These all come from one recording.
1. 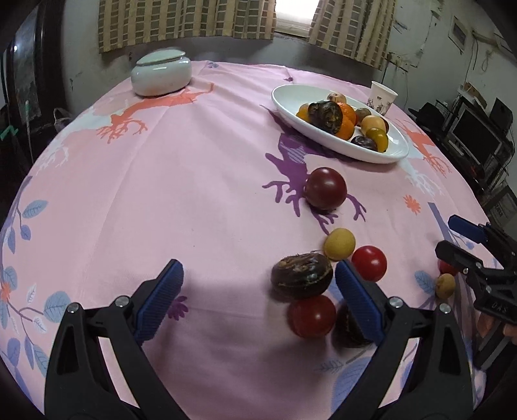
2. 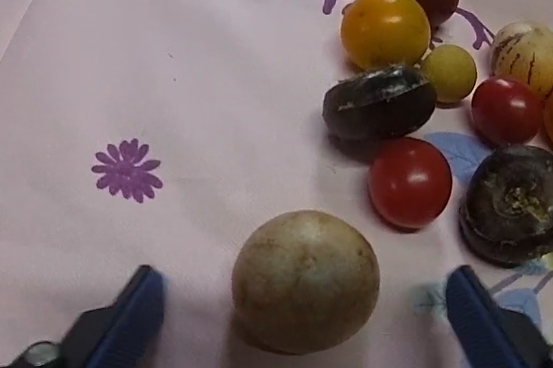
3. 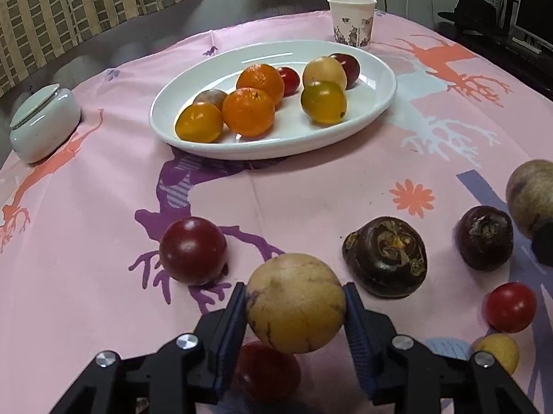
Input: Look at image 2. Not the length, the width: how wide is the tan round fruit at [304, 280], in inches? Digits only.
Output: 1.5
